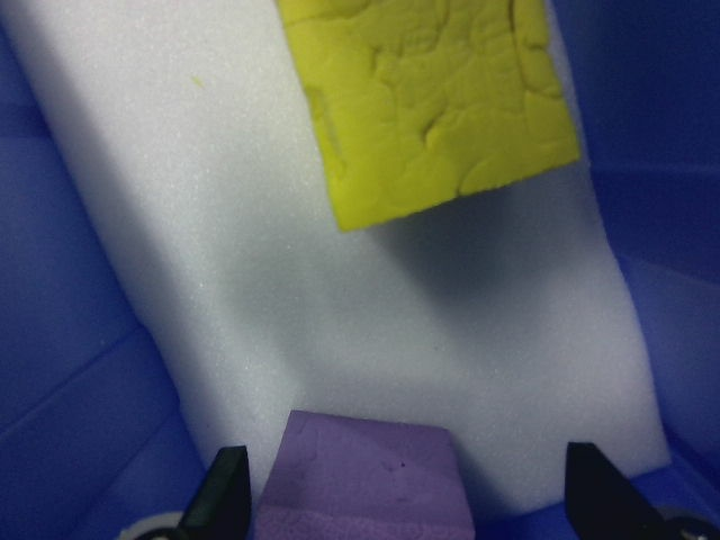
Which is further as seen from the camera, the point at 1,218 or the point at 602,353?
the point at 602,353

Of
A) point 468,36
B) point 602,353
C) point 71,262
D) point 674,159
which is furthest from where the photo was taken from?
point 602,353

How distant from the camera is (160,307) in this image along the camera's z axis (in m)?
0.188

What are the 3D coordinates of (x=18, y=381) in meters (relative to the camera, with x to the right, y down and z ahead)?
(-0.085, 0.027, 0.128)

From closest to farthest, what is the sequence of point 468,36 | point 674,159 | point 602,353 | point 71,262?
point 468,36 → point 674,159 → point 71,262 → point 602,353

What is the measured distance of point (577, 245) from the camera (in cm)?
18.3

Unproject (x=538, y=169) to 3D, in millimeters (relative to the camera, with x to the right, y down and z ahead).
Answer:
(39, -23, 116)

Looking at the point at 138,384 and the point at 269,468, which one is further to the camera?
the point at 269,468

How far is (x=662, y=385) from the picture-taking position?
0.612 ft

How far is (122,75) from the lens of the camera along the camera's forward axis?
0.567 ft

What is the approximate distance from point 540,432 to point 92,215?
0.588 feet

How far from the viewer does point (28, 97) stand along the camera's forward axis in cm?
16.8

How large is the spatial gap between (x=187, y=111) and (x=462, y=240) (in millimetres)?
104

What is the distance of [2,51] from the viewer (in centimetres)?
16.3

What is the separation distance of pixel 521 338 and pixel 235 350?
0.344 ft

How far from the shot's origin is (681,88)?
0.419 ft

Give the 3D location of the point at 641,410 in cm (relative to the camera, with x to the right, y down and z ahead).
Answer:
(10.4, 5.2, 19.4)

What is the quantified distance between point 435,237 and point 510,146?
2.74 inches

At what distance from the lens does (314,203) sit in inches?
7.14

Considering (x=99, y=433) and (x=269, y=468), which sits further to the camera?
(x=269, y=468)

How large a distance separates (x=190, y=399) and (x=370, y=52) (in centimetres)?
14.3

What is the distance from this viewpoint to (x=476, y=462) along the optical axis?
199mm

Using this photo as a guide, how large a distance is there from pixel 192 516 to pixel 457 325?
0.363ft
